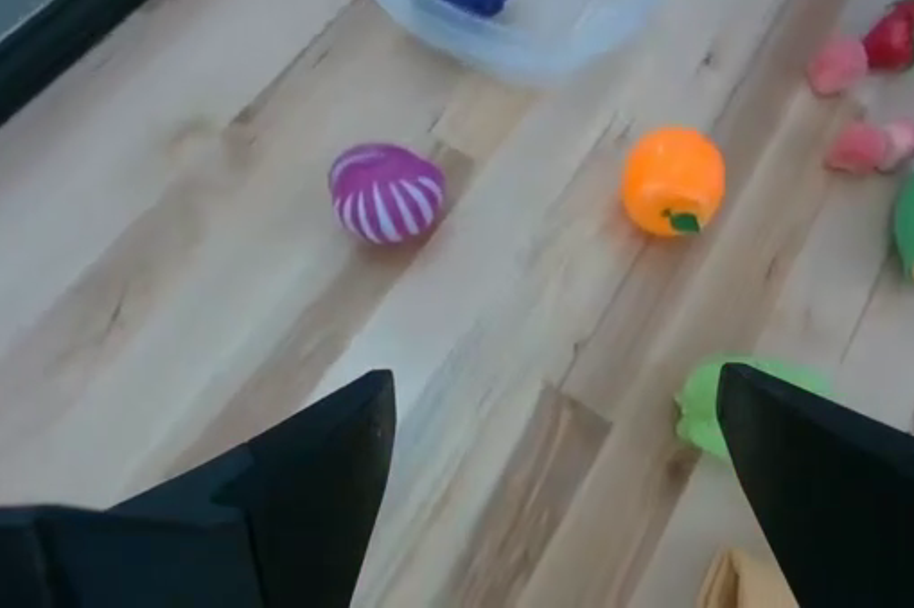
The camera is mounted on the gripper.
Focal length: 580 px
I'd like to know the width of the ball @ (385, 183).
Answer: Approx. 5.3 centimeters
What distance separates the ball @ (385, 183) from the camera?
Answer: Approx. 26.6 centimeters
